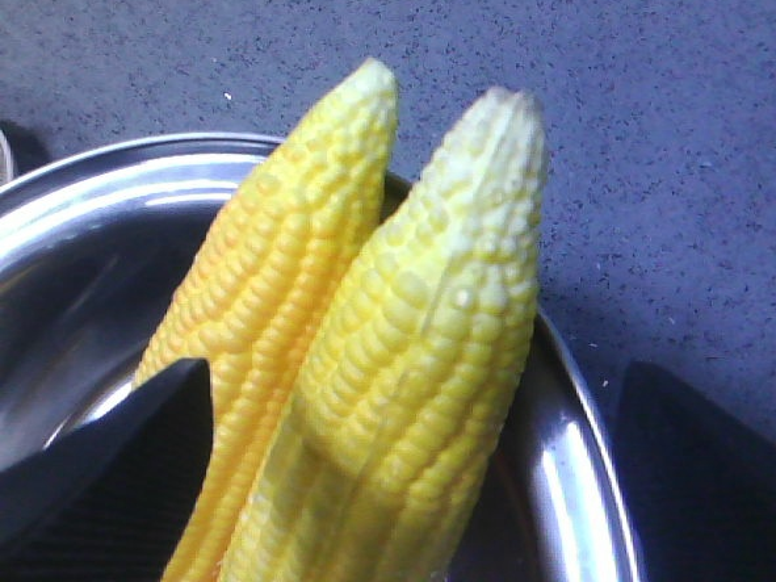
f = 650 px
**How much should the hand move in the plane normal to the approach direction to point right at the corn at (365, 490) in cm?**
Left 1.1 cm, down 1.9 cm

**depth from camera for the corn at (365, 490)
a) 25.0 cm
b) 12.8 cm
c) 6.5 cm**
b)

